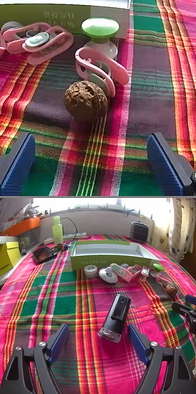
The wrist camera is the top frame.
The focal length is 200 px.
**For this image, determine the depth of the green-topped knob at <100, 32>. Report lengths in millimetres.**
162 millimetres

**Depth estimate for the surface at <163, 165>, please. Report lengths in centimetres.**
8.9 centimetres

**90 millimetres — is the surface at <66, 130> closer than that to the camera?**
no

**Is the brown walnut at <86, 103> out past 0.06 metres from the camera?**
yes

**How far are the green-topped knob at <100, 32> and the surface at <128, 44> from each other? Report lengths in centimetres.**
4.8 centimetres

